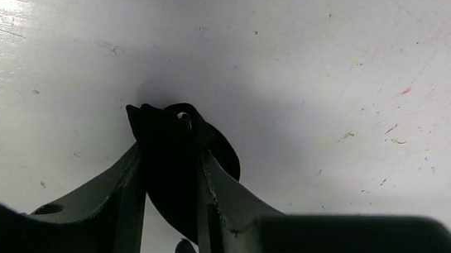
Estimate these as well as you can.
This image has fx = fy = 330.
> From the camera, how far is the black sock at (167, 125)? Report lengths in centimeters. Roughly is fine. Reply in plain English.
Maybe 14 cm.
